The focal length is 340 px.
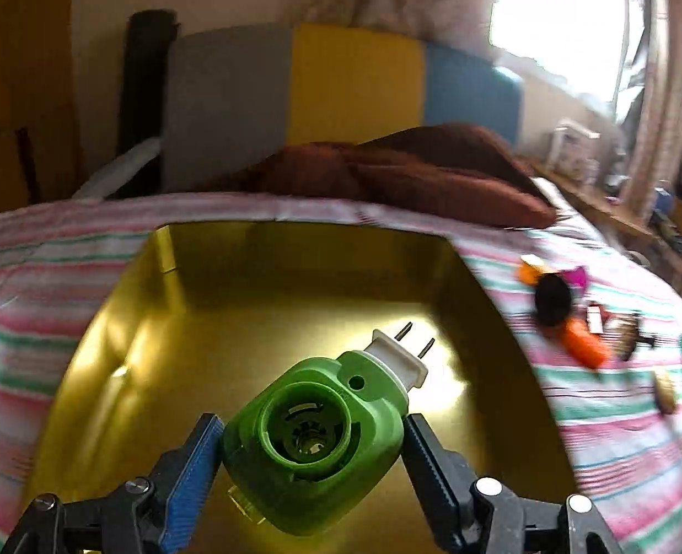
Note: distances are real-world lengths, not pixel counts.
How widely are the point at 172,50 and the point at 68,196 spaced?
2.259 ft

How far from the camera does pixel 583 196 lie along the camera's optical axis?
36.95 inches

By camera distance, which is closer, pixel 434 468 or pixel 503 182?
pixel 434 468

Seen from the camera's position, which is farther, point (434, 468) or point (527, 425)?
point (527, 425)

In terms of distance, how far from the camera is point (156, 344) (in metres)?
0.231

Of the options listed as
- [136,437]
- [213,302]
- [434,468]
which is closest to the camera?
[434,468]

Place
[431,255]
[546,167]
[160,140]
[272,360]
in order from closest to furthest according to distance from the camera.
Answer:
[272,360] < [431,255] < [160,140] < [546,167]

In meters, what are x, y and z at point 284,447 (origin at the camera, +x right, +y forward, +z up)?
(-0.017, 0.093, -0.051)

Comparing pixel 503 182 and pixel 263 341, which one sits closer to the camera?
pixel 263 341

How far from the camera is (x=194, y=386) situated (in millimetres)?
207

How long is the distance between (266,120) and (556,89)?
1.304 metres

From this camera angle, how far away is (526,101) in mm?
1182

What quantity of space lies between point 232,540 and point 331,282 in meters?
0.232

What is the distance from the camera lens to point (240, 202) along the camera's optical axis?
45.0cm

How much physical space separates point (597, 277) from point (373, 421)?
0.585 m

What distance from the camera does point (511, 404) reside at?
20.1 centimetres

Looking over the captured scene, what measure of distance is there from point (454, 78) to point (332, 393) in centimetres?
109.5

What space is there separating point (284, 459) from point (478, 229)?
19.13 inches

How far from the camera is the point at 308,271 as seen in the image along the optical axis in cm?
32.6

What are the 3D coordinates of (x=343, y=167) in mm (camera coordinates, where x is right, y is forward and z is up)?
(5, 497, 167)

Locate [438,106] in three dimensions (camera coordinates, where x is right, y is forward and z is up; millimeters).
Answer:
(300, 916, 528)

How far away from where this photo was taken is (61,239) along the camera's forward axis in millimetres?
350

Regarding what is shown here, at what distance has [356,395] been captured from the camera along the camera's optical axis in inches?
4.24
